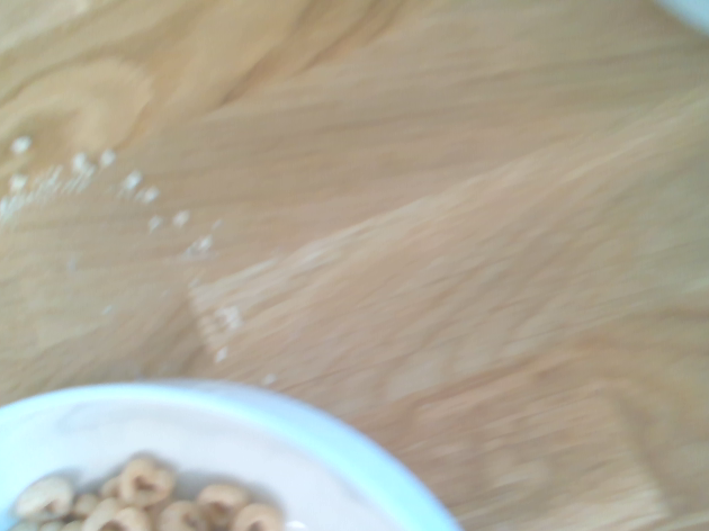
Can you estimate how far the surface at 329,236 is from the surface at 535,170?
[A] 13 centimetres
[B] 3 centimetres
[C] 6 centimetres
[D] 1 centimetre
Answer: C
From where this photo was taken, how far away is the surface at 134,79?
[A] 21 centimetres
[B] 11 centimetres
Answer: A
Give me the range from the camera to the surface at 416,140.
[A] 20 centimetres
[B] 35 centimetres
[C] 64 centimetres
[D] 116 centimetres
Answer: A
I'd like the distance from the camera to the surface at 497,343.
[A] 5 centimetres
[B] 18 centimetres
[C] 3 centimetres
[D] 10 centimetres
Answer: B
